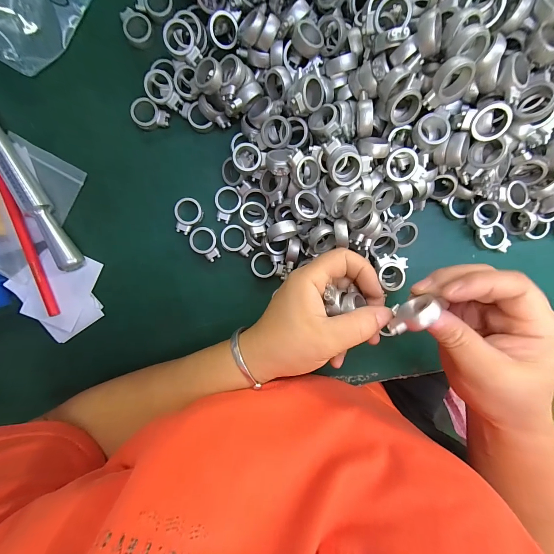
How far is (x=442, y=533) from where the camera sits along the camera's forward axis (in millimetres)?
148

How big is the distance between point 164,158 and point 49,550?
0.893 feet

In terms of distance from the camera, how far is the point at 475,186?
24.7 cm

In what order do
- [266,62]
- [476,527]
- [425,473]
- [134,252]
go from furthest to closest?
[134,252], [266,62], [425,473], [476,527]

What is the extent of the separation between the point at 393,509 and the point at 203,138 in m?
0.318

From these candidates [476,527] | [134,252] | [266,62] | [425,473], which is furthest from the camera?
[134,252]

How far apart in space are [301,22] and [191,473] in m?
0.314

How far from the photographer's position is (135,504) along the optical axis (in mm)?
113

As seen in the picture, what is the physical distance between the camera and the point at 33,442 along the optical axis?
0.171 meters

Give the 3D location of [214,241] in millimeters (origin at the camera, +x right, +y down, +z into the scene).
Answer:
(-61, -34, 264)

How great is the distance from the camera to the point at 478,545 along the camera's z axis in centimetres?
14.5

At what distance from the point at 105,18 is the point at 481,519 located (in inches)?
18.75

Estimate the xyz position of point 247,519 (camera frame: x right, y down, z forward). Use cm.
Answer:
(-1.4, 11.2, 12.7)

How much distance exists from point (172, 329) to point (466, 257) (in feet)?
1.012

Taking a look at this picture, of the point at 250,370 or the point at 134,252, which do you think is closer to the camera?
the point at 250,370

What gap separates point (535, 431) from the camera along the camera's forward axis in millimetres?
179

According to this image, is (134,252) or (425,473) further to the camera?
(134,252)

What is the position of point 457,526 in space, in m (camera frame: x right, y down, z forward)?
(0.100, 0.138, 0.152)

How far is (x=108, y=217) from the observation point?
0.892 feet

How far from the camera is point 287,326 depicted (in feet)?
0.610

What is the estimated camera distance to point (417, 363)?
0.928ft

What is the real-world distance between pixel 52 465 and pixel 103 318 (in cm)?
14.4

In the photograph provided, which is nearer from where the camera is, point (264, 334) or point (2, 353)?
point (264, 334)
